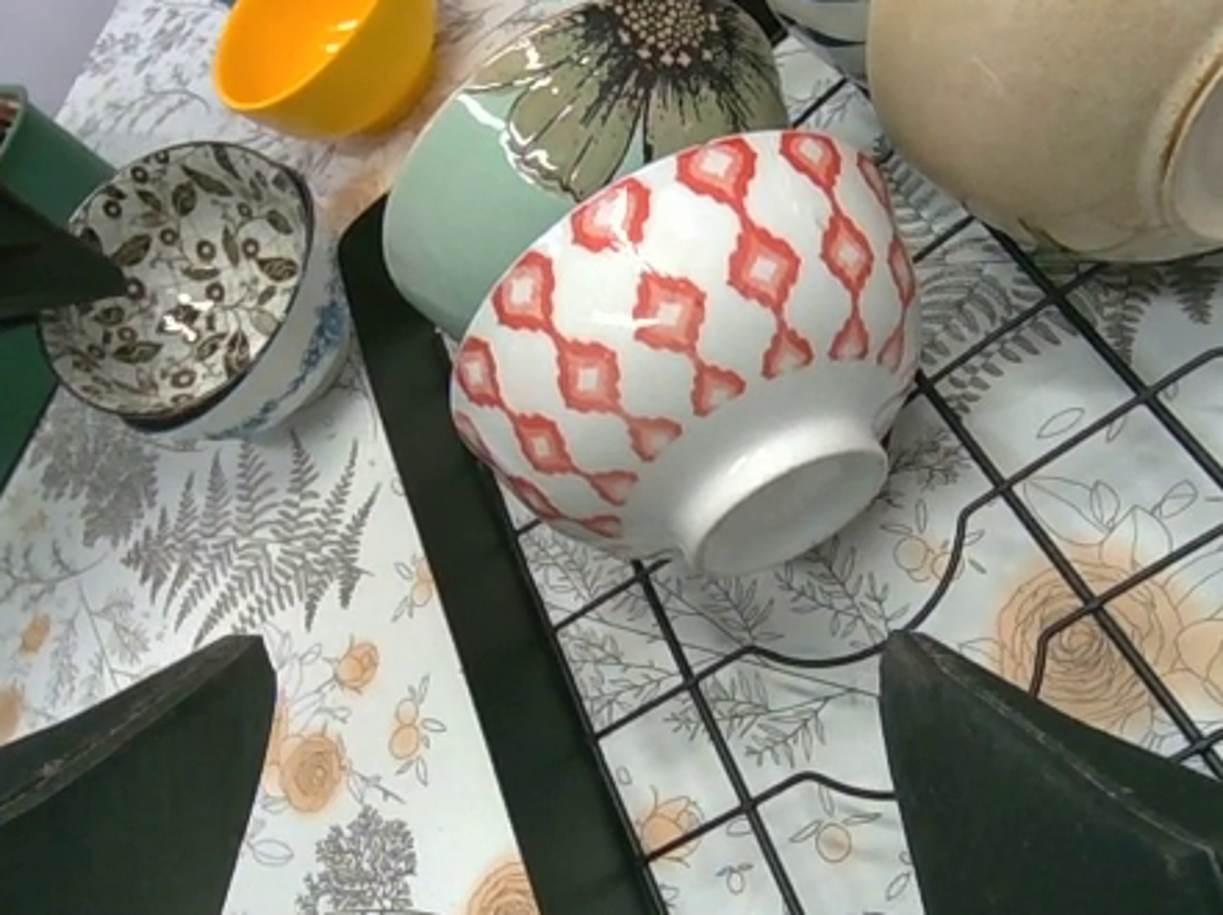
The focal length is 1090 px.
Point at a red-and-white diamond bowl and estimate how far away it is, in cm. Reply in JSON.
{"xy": [683, 375], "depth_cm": 21.4}
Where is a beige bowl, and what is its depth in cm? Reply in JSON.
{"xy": [1146, 62], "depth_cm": 18.7}
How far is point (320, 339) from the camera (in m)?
0.403
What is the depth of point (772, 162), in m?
0.218
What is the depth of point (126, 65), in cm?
70.0
